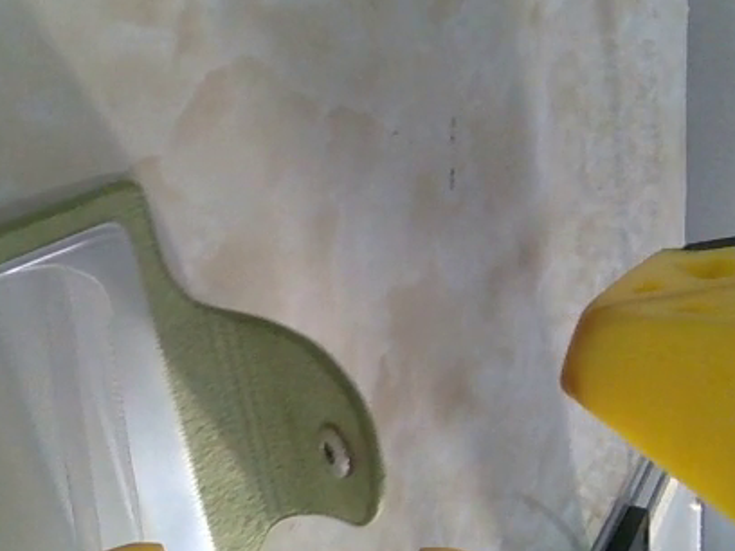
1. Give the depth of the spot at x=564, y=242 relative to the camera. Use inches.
11.8 inches
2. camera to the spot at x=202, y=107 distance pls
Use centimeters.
13.0 centimeters
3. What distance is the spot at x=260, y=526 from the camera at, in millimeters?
147 millimeters
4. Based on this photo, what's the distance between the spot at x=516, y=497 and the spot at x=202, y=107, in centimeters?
20.4 centimeters
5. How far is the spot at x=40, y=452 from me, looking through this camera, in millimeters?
103 millimeters
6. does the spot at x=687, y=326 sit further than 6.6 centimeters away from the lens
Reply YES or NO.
YES
